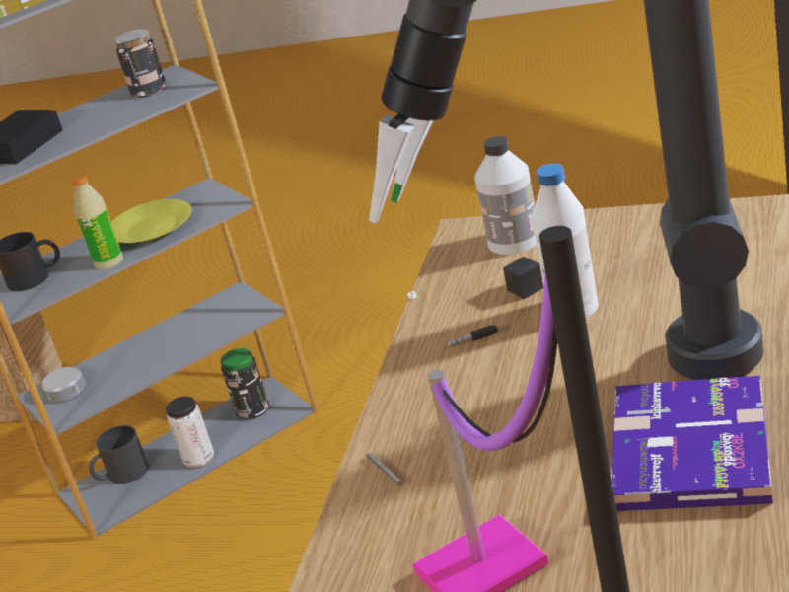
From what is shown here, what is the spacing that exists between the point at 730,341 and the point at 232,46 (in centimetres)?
406.0

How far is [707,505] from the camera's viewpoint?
1.292 m

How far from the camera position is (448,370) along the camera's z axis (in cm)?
158.0

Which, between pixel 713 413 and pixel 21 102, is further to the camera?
pixel 21 102

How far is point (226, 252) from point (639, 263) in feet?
7.509

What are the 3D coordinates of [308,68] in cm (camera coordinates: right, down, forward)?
(-31.2, -82.2, 495.8)

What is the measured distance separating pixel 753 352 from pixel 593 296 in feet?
0.750

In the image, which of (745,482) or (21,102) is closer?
(745,482)

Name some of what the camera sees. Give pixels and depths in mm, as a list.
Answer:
- plug (475, 334): 1614 mm
- box (690, 445): 1342 mm

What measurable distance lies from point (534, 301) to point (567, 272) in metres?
0.789

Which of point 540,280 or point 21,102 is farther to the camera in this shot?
point 21,102

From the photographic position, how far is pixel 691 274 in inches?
54.95

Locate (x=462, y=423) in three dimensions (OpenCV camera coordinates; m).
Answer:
(0.057, 0.108, 1.163)

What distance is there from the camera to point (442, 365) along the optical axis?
1.591m

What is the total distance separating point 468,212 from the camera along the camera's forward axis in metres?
3.745

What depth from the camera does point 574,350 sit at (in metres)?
0.913

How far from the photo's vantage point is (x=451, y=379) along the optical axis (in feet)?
5.129

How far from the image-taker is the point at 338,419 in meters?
3.033
